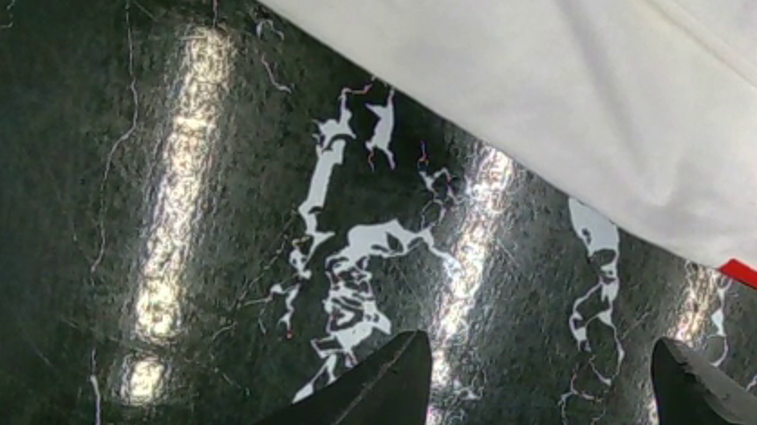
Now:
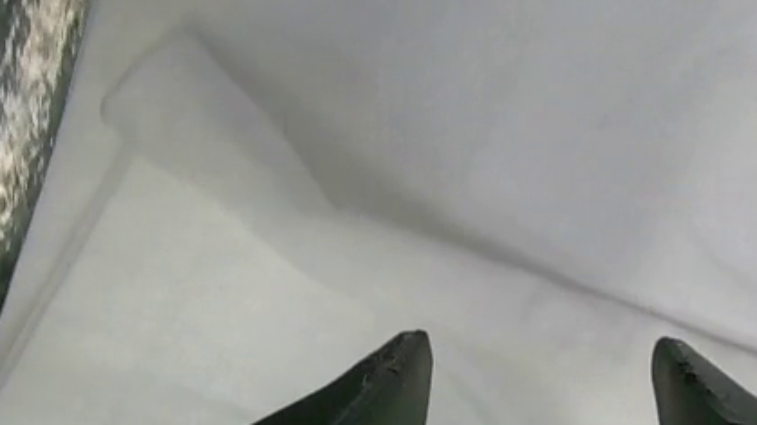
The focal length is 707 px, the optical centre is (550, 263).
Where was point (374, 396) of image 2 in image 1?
on the gripper
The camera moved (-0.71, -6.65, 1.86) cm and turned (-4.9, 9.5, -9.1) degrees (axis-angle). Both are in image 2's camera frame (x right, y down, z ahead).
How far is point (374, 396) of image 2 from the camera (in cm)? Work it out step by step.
Same point in image 1: it moves with the camera, so can't triangulate
Depth by eye ~ 10.3 cm
